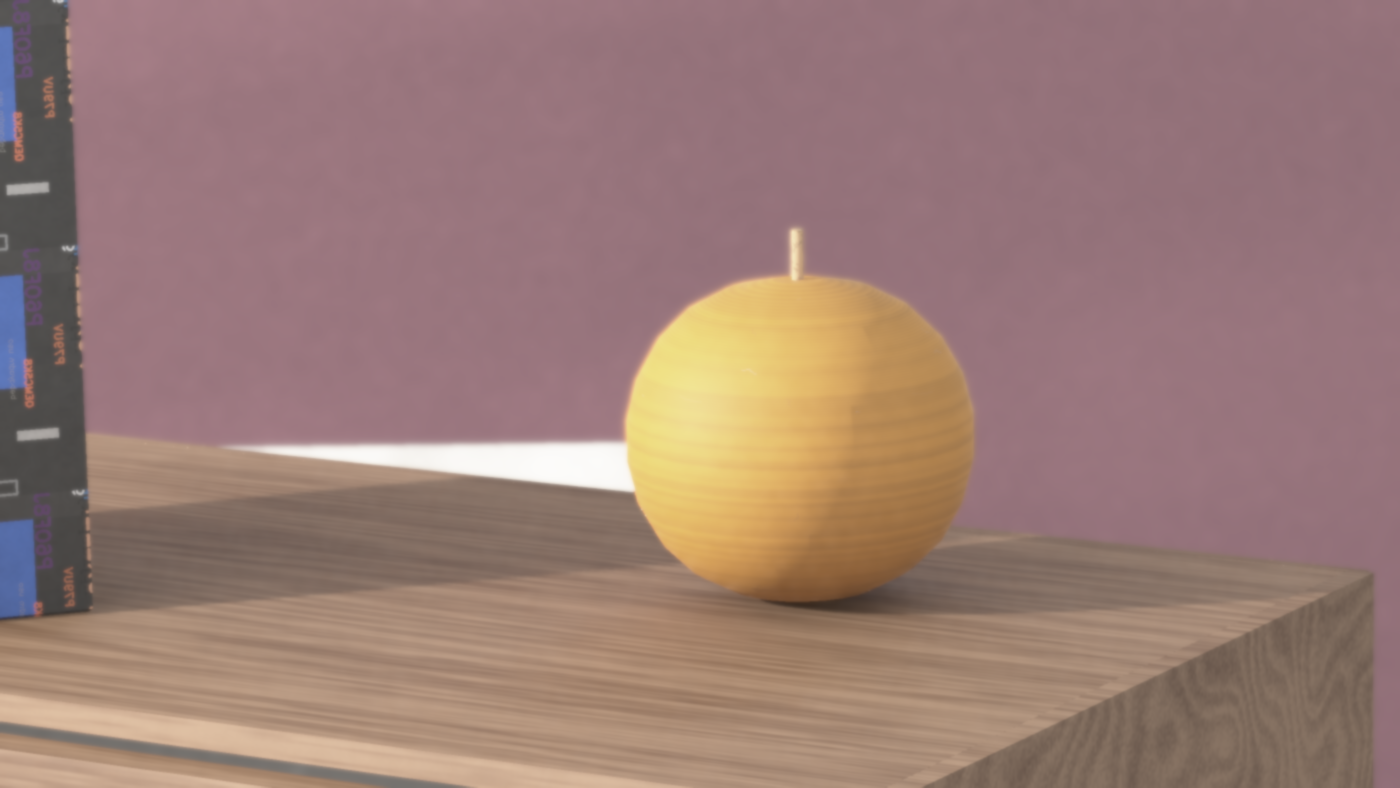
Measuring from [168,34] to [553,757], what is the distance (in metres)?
3.36

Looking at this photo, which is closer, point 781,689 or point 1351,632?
point 781,689

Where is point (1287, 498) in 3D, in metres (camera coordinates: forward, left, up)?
(5.324, -0.534, -0.095)

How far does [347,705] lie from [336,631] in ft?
0.20

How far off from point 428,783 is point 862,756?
277mm

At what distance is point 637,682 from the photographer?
44.27 inches

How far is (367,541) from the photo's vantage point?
1.25m

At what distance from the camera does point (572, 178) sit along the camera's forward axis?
468.2 centimetres

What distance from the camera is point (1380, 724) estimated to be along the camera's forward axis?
17.894 feet

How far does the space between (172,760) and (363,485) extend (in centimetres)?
21.4

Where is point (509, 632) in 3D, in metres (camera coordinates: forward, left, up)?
(1.167, 0.038, -0.048)

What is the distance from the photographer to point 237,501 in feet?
4.25

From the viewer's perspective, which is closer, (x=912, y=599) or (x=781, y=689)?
(x=781, y=689)

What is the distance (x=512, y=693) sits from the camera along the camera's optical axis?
1118mm

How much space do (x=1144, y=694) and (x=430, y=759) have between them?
14.1 centimetres

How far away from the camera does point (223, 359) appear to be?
4464mm

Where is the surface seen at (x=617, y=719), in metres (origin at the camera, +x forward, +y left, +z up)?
(1.096, 0.015, -0.061)

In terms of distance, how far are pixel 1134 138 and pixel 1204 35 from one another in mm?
122

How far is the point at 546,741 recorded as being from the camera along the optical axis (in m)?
1.08

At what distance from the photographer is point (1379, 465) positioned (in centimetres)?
540.5
